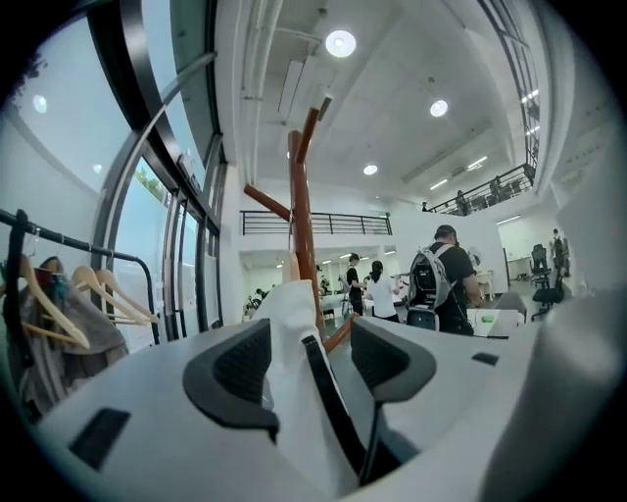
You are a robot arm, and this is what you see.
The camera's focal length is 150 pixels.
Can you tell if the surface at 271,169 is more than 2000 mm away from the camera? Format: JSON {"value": true}
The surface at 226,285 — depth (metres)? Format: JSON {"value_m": 2.843}
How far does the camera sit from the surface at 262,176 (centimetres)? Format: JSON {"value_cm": 481.5}
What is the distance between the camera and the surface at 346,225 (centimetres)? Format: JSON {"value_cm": 558.3}
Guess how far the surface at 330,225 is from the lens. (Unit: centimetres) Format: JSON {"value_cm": 536.0}
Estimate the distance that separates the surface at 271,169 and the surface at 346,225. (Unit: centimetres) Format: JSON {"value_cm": 340.1}
